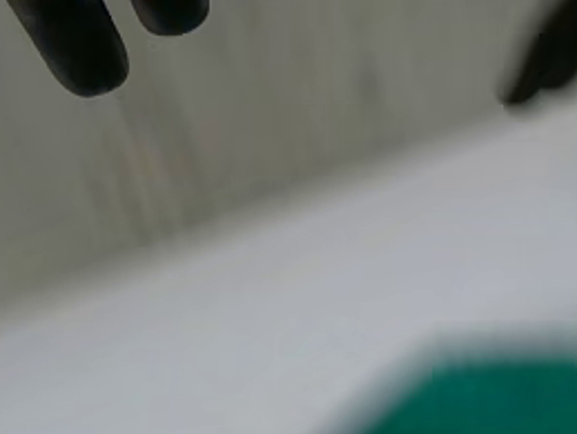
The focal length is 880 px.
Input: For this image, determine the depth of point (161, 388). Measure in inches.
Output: Approx. 17.5 inches.
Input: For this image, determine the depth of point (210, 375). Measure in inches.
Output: Approx. 17.4 inches.
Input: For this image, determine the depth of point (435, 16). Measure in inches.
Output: Approx. 30.6 inches.
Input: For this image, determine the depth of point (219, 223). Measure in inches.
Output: Approx. 29.0 inches.
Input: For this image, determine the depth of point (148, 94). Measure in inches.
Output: Approx. 27.6 inches.
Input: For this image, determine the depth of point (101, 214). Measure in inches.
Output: Approx. 27.6 inches.
